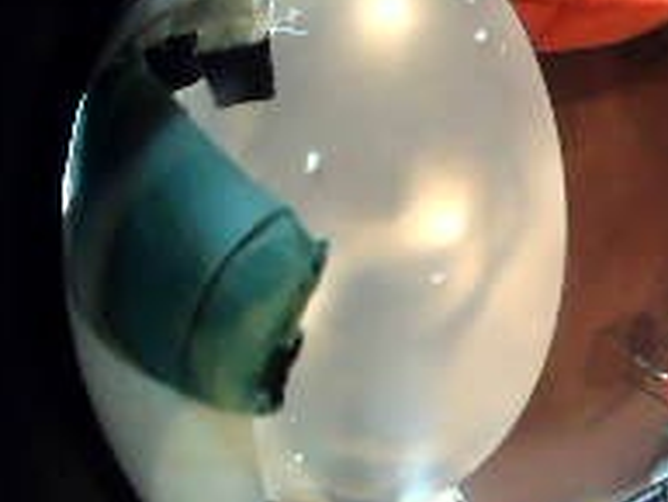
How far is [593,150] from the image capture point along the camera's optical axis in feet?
1.96

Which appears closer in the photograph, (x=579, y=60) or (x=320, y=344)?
(x=320, y=344)

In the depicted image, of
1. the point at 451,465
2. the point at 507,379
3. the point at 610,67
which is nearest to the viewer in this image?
the point at 507,379

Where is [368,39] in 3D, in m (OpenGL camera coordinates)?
(0.002, 0.166, -0.190)

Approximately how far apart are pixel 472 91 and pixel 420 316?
0.19 metres

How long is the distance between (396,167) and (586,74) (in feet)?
3.62

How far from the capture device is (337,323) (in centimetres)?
25.0

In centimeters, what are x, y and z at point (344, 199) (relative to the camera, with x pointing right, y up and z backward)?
(0.7, 4.0, -22.1)

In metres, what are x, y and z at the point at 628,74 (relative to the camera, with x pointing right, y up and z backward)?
(1.035, 0.804, -0.441)

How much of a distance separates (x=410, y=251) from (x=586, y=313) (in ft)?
3.69

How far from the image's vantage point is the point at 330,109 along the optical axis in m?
0.21

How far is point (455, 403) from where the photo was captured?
230 mm

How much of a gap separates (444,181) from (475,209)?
3.3 centimetres

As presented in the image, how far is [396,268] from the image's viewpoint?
216 millimetres

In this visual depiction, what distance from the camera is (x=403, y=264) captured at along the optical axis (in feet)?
0.70

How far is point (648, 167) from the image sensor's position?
0.47 m

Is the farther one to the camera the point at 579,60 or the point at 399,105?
the point at 579,60

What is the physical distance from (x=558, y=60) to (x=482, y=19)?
972 millimetres

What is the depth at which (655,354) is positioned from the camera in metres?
0.59

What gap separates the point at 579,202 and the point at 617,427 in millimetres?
1567

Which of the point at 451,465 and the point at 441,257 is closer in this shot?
the point at 441,257

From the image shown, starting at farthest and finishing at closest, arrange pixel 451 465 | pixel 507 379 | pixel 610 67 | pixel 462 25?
1. pixel 610 67
2. pixel 451 465
3. pixel 507 379
4. pixel 462 25

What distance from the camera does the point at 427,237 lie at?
200 millimetres
